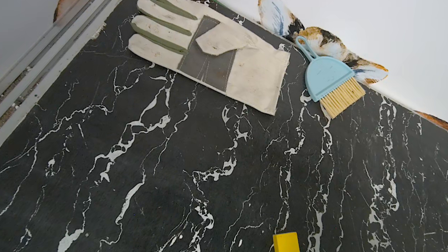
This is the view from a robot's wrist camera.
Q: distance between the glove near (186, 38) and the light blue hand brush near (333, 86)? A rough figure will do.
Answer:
27 centimetres.
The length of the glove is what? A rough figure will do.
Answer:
24 centimetres.
